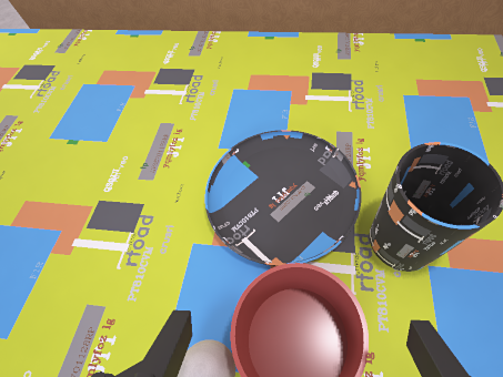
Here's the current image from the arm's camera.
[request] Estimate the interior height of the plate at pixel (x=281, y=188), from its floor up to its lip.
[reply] 1.3 centimeters
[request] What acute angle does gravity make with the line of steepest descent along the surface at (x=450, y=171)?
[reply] 2 deg
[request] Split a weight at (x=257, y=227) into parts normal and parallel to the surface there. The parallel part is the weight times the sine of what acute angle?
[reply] 0 deg
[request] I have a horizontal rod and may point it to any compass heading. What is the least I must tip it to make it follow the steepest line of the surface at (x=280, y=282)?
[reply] 89 deg
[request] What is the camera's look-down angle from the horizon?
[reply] 58 deg
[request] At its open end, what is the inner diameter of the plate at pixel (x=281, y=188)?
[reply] 15.6 centimeters
